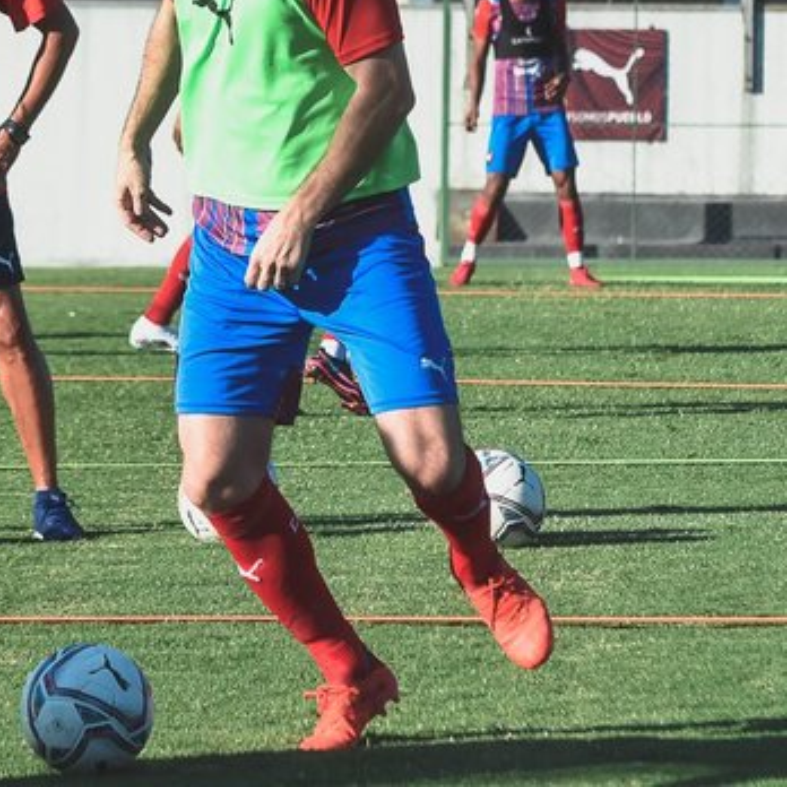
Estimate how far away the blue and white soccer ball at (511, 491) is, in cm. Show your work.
Edges: (504, 450), (522, 544)
Actual span ~ 28.3 cm
Span in pixels = sqrt((522 - 504)**2 + (544 - 450)**2) = 96 px
Focal length ~ 5660 px
Distance = focal length * actual span / span in pixels = 5660 * 28.3 / 96 = 1668.5 cm
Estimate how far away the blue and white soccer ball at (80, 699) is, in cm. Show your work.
Edges: (21, 707), (154, 707)
Actual span ~ 26.3 cm
Span in pixels = 154 - 21 = 133 px
Distance = focal length * actual span / span in pixels = 5660 * 26.3 / 133 = 1119.2 cm
